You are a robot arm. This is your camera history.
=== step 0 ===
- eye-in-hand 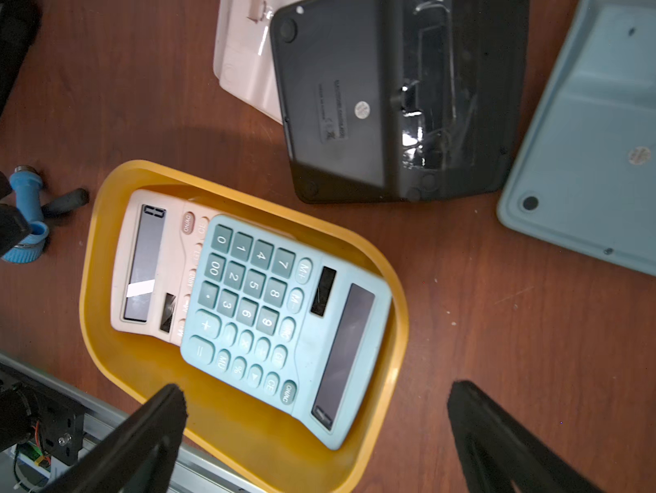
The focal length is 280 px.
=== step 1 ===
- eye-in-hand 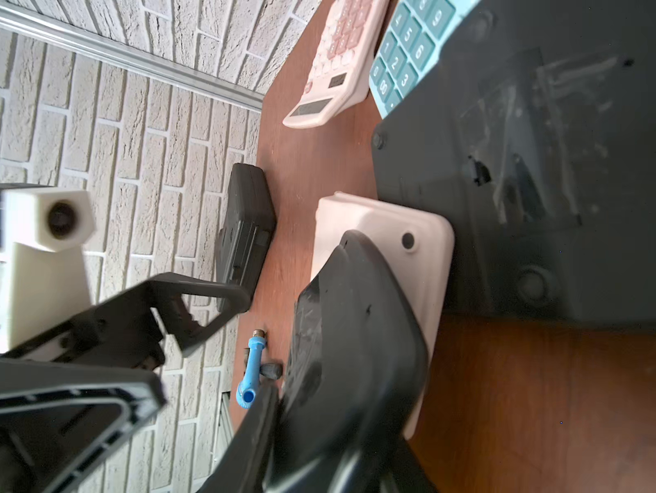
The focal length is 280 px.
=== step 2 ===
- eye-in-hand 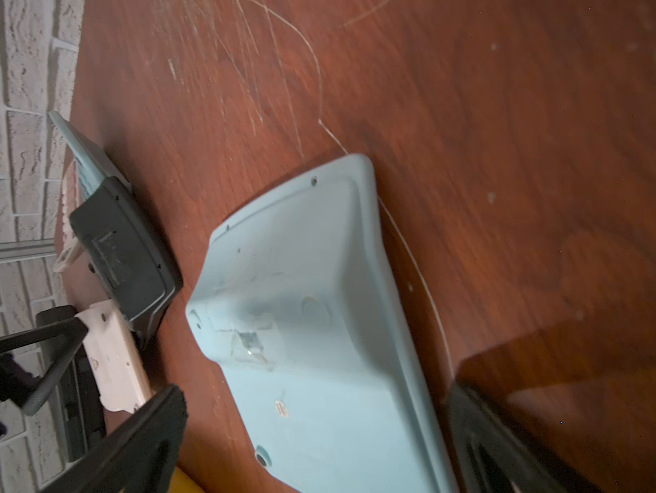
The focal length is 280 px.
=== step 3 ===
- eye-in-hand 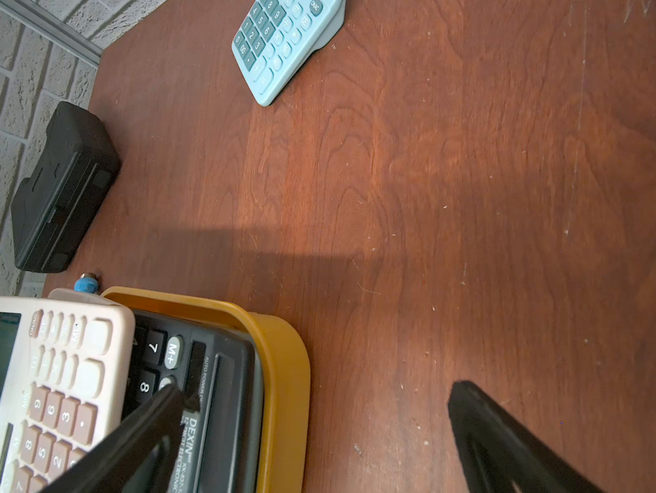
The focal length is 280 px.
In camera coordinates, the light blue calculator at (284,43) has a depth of 26.1 cm.
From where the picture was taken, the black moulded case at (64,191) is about 40.5 cm away.
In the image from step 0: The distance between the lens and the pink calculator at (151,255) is 22.4 cm.
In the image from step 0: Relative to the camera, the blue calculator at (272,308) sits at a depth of 19.4 cm.
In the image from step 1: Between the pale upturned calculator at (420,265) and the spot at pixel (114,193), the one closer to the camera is the pale upturned calculator at (420,265).
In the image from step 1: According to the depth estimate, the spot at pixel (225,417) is 66.2 cm from the camera.
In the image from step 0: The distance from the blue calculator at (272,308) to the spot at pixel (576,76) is 22.3 cm.
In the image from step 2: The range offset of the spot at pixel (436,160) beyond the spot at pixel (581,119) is 2.2 cm.
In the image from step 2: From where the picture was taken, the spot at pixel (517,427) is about 7.7 cm away.
